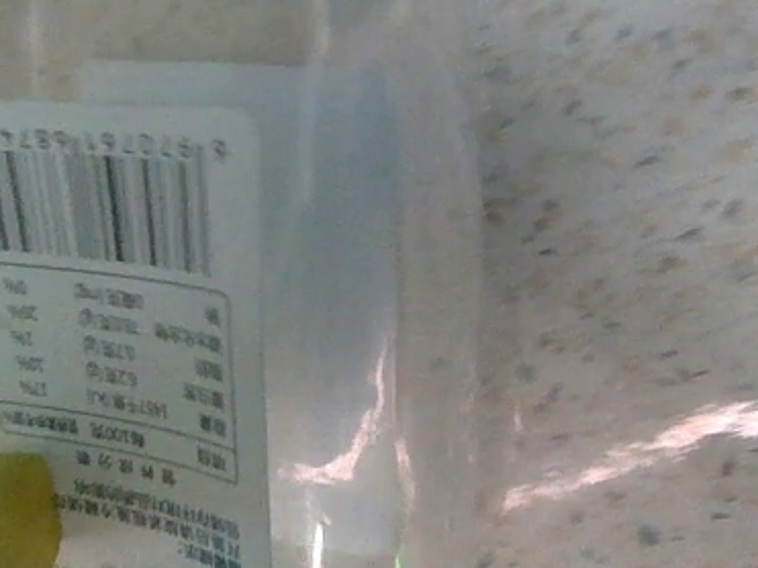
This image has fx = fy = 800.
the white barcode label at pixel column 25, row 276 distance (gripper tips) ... 51 millimeters
